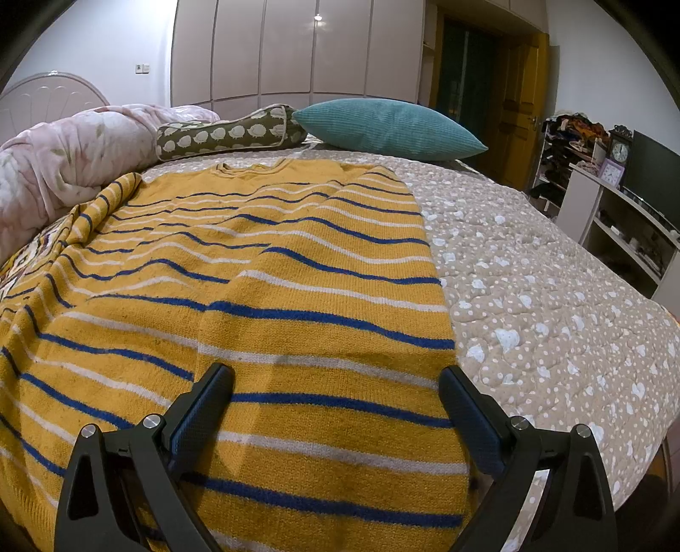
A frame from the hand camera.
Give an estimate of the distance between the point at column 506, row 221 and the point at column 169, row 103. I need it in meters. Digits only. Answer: 2.663
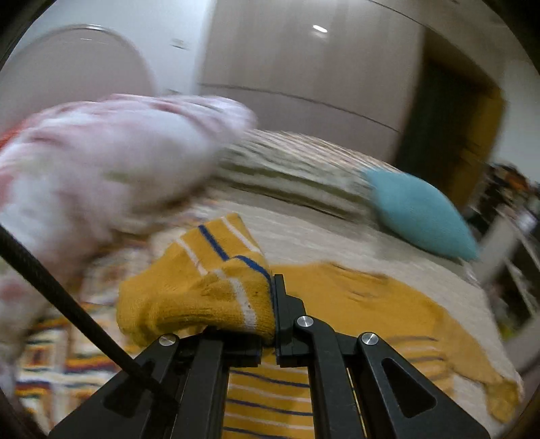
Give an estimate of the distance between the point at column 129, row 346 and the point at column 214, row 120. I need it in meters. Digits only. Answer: 0.555
